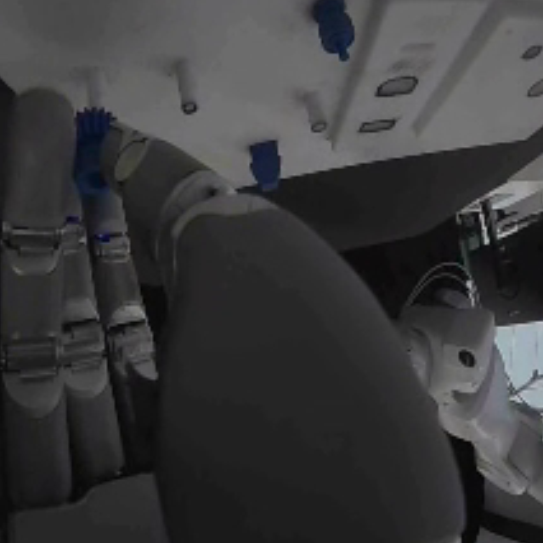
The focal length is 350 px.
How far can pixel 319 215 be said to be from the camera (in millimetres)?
420

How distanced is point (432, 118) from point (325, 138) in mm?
75

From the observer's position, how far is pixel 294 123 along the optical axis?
0.685 ft

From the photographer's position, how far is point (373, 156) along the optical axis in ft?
0.901

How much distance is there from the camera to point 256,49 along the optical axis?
0.141m

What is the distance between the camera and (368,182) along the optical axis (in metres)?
0.345

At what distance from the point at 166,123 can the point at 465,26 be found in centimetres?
16.1

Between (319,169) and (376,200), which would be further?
(376,200)

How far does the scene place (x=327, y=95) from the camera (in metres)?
0.187

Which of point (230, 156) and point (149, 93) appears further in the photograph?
point (230, 156)

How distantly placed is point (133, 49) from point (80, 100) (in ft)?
0.126

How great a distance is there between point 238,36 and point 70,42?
69 mm

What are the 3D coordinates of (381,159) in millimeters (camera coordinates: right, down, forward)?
(95, -74, 284)

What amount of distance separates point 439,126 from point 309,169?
107 millimetres

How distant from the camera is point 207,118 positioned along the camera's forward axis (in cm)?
18.2

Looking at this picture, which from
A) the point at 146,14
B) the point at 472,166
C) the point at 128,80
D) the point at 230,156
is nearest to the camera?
the point at 146,14

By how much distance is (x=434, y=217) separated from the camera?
0.574 m

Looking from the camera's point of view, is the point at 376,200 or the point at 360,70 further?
the point at 376,200

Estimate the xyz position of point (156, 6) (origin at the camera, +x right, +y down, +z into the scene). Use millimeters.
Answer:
(-37, -77, 105)

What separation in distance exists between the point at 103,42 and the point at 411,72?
151mm

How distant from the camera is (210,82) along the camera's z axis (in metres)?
0.154

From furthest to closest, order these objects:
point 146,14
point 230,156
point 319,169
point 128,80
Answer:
point 319,169 > point 230,156 > point 128,80 > point 146,14

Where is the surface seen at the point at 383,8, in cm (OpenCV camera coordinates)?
(5.0, -8.4, 12.4)
